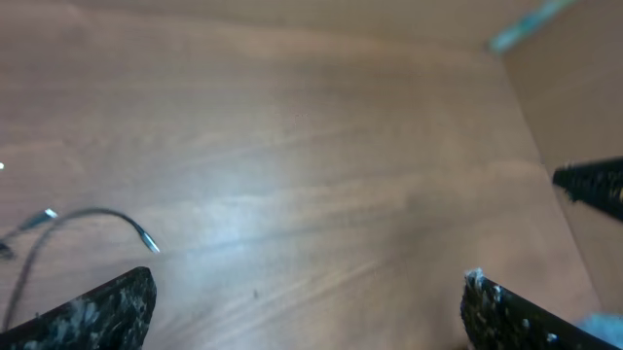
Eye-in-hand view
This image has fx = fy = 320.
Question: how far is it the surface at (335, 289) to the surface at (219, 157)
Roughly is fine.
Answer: It's about 31cm.

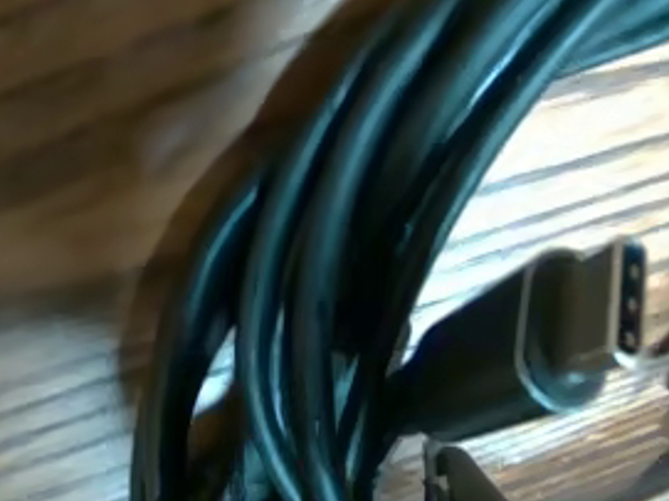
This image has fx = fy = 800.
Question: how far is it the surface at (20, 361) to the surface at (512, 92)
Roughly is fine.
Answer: It's about 7cm.

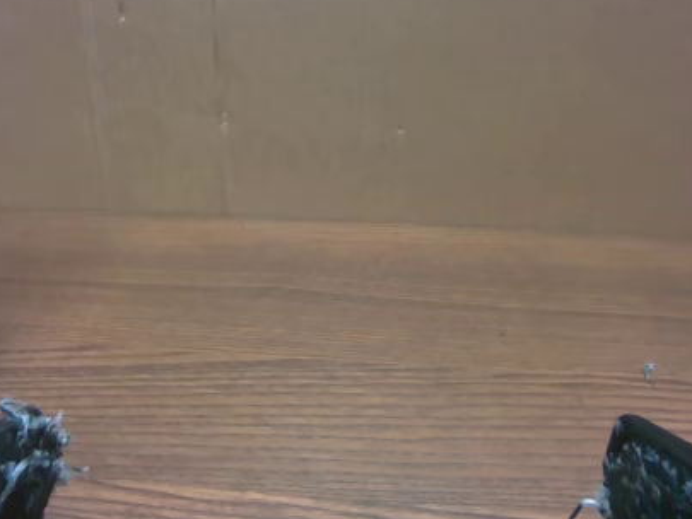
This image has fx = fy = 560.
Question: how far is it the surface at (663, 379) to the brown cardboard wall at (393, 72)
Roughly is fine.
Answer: It's about 37cm.

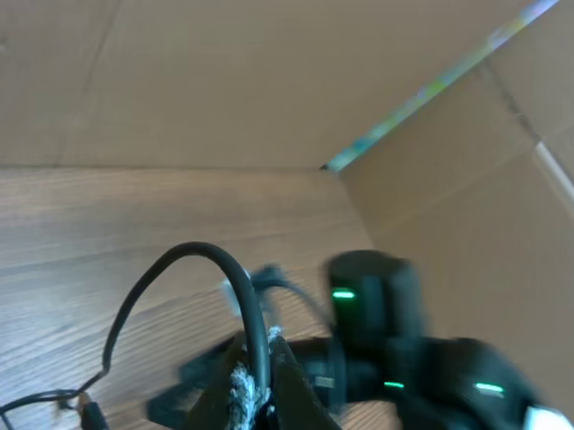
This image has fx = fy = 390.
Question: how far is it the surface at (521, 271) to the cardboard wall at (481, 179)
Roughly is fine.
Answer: It's about 21cm.

